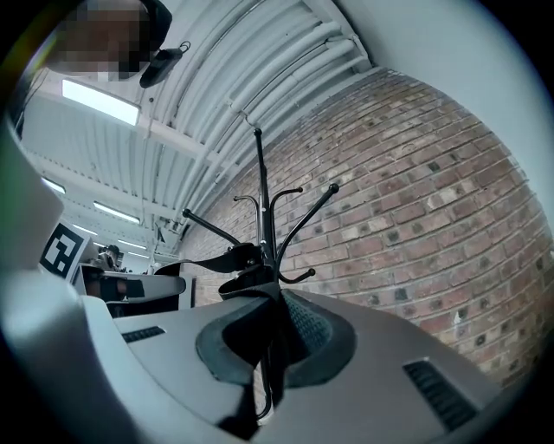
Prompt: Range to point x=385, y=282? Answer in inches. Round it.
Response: Its depth is about 13 inches.

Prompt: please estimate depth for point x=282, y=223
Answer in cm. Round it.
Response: About 70 centimeters from the camera.

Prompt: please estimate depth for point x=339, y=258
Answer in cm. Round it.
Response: Approximately 44 centimeters.

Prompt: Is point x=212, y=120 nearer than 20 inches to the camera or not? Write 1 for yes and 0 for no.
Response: 0

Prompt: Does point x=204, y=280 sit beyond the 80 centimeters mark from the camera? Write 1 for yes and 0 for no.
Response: 1

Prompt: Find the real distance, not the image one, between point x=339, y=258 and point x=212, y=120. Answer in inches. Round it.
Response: Close to 68 inches.

